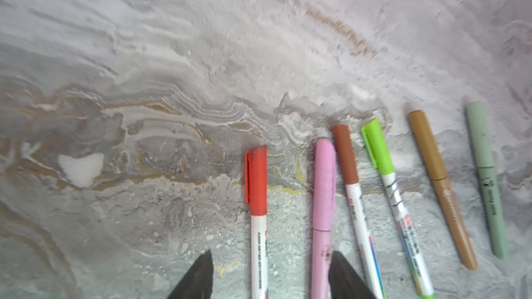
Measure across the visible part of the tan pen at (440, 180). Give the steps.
Real size ≈ 13.7 cm
Edge pixels: (414, 110), (474, 269)
Apparent size = √((474 − 414)² + (269 − 110)²) = 170 px
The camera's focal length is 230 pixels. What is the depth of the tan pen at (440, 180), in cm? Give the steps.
Depth = focal length × real size / apparent size = 230 × 13.7 / 170 = 18.5 cm
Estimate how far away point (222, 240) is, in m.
0.146
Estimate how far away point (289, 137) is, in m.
0.168
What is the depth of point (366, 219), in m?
0.166
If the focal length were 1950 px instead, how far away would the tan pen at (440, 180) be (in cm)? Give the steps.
Depth = focal length × real size / apparent size = 1950 × 13.7 / 170 = 157.1 cm
